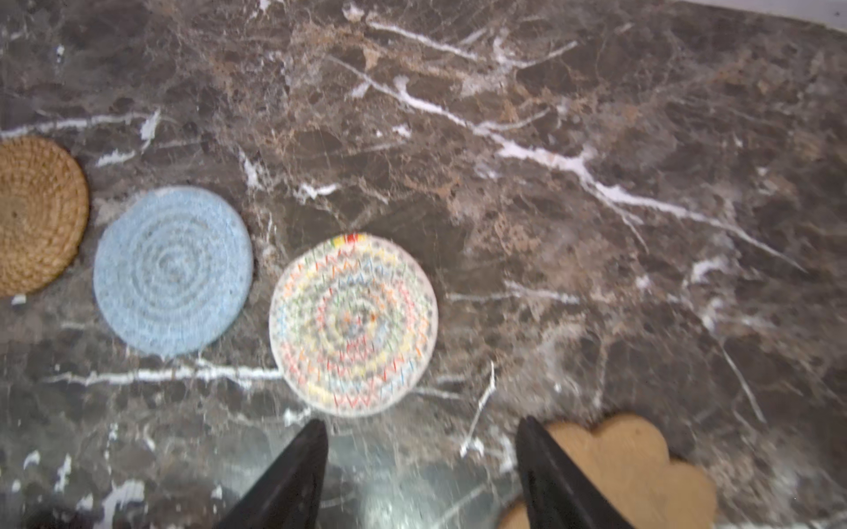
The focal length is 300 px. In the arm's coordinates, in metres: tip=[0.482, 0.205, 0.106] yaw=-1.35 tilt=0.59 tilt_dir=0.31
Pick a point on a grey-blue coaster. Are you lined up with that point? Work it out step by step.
Grey-blue coaster: at (174, 252)
Spot straight below the gripper: (426, 371)
Offset right in the image ~ -0.167 m
Offset up in the image ~ 0.070 m
Image right, in the arm's axes = (cos(yaw), sin(yaw)) = (cos(-1.35), sin(-1.35)) = (0.219, -0.976)
Image up, in the arm's axes = (-sin(yaw), cos(yaw)) = (0.976, 0.219)
Move = offset right * image right + offset up * image up = -0.167 * (0.219, -0.976) + 0.070 * (0.976, 0.219) = (0.032, 0.178) m
Goal = tip + move = (0.482, 0.205) + (0.032, 0.178) = (0.514, 0.383) m
Length of the move = sqrt(0.032**2 + 0.178**2) = 0.181 m
Lined up (within 0.02 m)? 0.181 >= 0.02, so no
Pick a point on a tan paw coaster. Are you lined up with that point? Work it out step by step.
Tan paw coaster: at (660, 491)
Spot straight below the gripper: (426, 371)
Offset right in the image ~ 0.131 m
Offset up in the image ~ -0.060 m
Image right, in the arm's axes = (cos(yaw), sin(yaw)) = (cos(-1.35), sin(-1.35)) = (0.219, -0.976)
Image up, in the arm's axes = (-sin(yaw), cos(yaw)) = (0.976, 0.219)
Move = offset right * image right + offset up * image up = 0.131 * (0.219, -0.976) + (-0.060) * (0.976, 0.219) = (-0.030, -0.141) m
Goal = tip + move = (0.482, 0.205) + (-0.030, -0.141) = (0.452, 0.064) m
Length of the move = sqrt((-0.030)**2 + (-0.141)**2) = 0.144 m
Lined up (within 0.02 m)? 0.144 >= 0.02, so no
